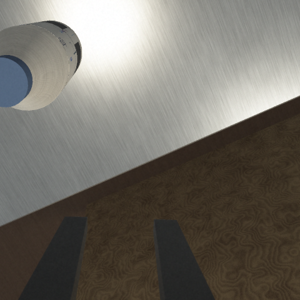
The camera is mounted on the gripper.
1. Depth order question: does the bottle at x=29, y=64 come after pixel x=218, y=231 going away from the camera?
no
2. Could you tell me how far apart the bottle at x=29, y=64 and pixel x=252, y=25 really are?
around 24.7 centimetres
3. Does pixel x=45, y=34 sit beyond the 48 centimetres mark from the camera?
no
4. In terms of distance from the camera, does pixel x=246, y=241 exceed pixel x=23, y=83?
yes
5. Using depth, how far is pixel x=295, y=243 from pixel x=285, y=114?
around 59.4 centimetres
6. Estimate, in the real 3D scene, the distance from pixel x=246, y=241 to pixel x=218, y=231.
around 8.2 centimetres
